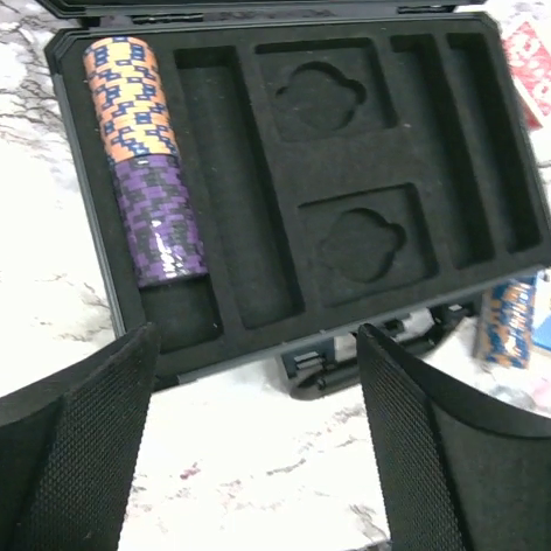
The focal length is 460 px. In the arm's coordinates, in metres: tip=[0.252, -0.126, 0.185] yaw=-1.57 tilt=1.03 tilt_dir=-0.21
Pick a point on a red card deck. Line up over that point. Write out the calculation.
Red card deck: at (536, 67)
Going straight down, the gripper lands at: (192, 334)
Gap right in the picture ~ 0.313 m
Gap up in the picture ~ 0.244 m
Picture right, in the arm's axes = (cos(yaw), sin(yaw)) = (cos(-1.57), sin(-1.57)) = (0.001, -1.000)
Picture up, in the arm's axes = (-sin(yaw), cos(yaw)) = (1.000, 0.001)
Move = gap right * picture right + gap up * picture up = 0.313 * (0.001, -1.000) + 0.244 * (1.000, 0.001) = (0.244, -0.313) m
Goal = tip + move = (0.252, -0.126) + (0.244, -0.313) = (0.496, -0.439) m
Distance to move = sqrt(0.244**2 + (-0.313)**2) = 0.397 m
Lined up to begin with (within 0.02 m)? 0.397 >= 0.02, so no
